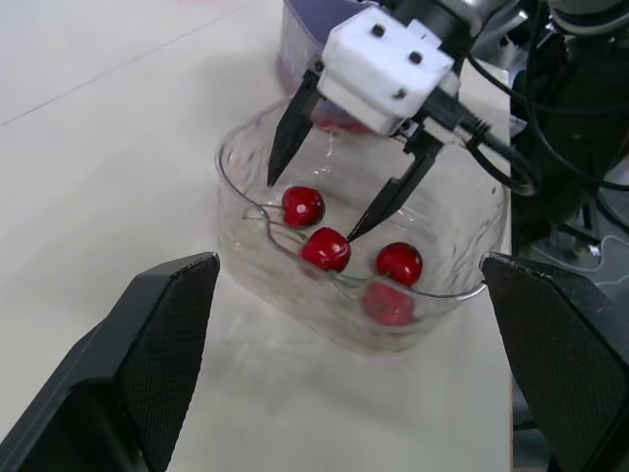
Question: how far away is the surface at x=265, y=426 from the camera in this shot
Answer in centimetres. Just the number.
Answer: 18.3

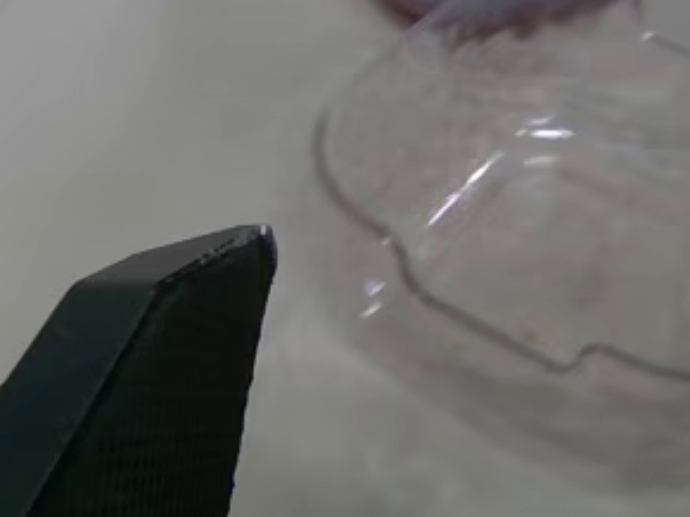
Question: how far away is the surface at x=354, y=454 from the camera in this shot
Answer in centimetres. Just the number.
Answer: 27.6

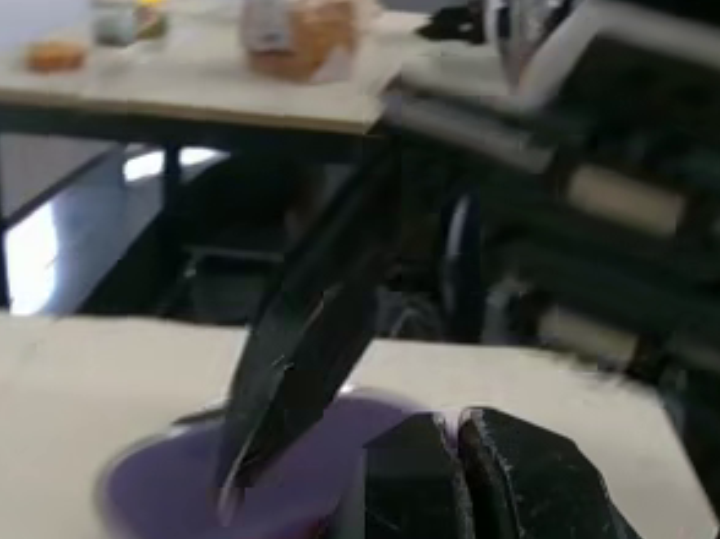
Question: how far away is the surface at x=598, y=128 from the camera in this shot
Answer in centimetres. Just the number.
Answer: 15.8

